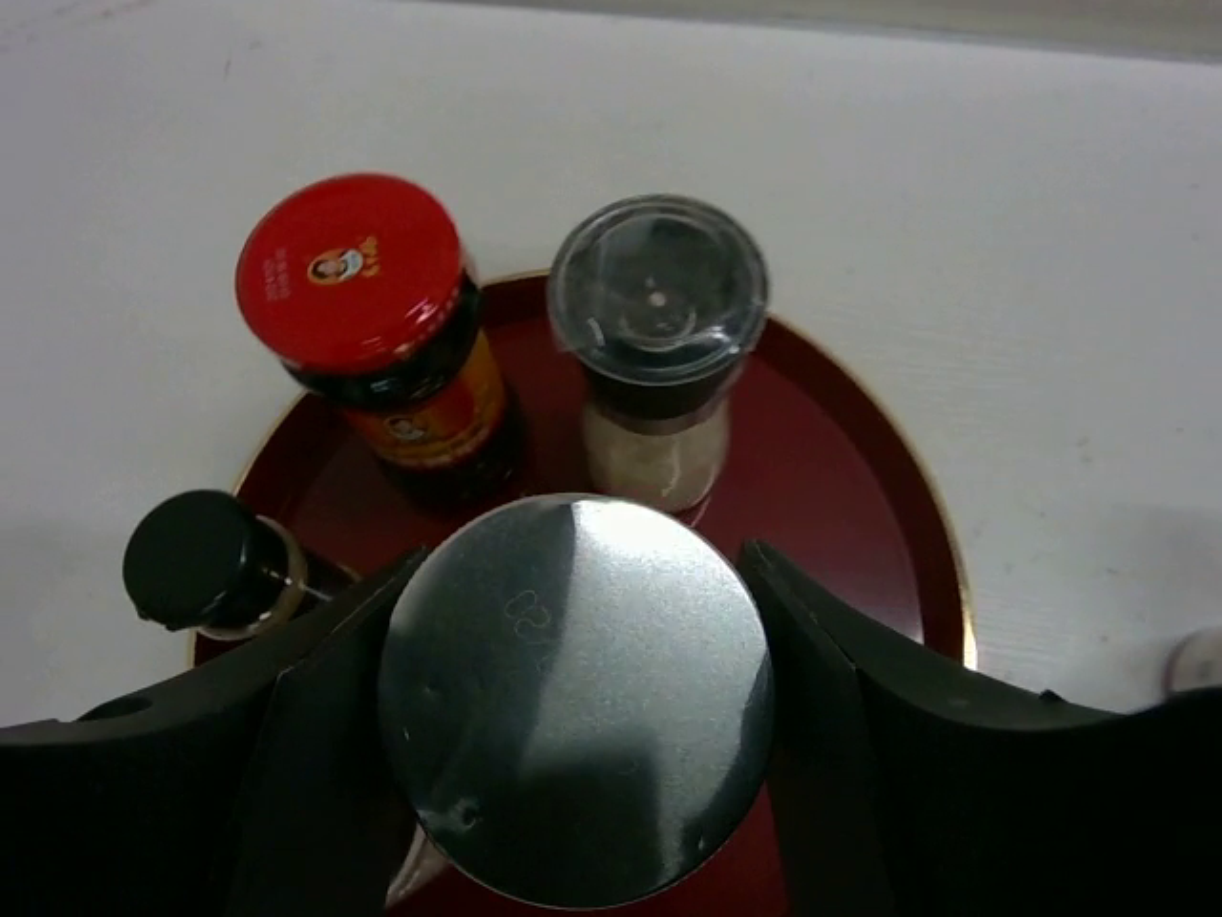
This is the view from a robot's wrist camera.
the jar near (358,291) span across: 5.7 centimetres
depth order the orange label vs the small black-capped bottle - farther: the orange label
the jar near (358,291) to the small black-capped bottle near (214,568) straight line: 8.9 centimetres
